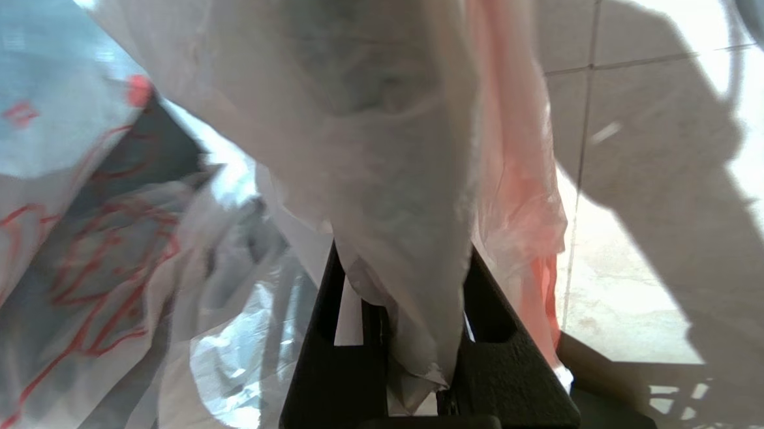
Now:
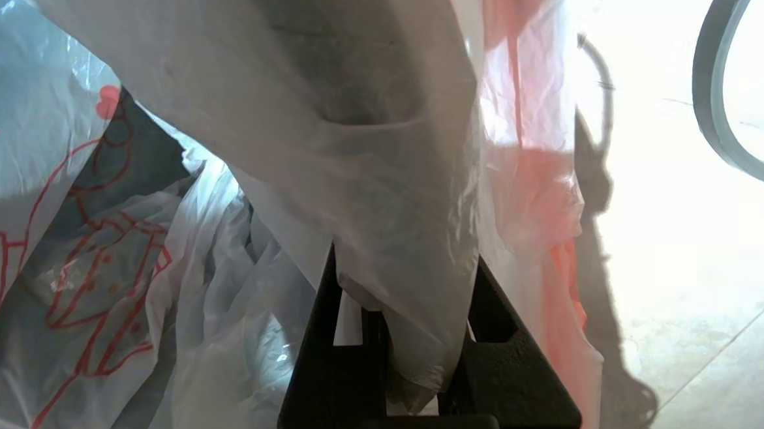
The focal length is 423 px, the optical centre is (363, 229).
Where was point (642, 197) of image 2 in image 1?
[760, 134]
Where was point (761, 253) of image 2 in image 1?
out of view
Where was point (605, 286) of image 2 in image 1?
[748, 243]
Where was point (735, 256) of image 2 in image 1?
out of view
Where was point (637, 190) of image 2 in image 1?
[749, 128]
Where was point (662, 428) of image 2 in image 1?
out of view
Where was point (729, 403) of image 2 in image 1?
out of view
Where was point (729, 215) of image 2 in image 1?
out of view
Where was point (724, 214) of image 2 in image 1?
out of view
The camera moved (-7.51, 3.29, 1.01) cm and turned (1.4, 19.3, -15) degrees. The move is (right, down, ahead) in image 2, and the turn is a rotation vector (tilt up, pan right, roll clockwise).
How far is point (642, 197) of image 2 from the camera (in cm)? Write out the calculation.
Match in image 1: (760, 134)
Lens distortion: too large to triangulate
Depth by eye ≈ 40.3 cm
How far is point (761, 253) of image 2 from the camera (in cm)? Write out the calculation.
Match in image 1: out of view, so can't triangulate
Depth by eye ≈ 41.8 cm
